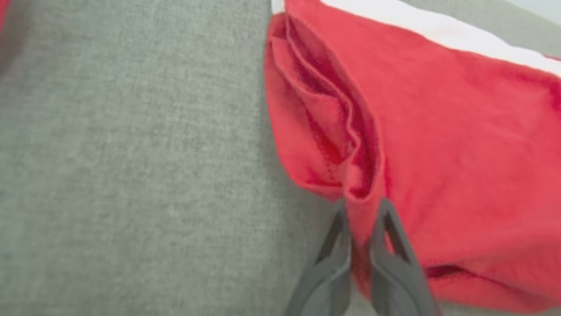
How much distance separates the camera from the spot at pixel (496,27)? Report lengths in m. 0.235
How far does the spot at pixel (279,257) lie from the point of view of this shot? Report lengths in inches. 4.2
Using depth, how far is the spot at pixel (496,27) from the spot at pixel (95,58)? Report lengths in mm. 243
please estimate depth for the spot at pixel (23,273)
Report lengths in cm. 9.3
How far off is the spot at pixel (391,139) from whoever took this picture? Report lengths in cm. 13.5
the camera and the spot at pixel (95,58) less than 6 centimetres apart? No.
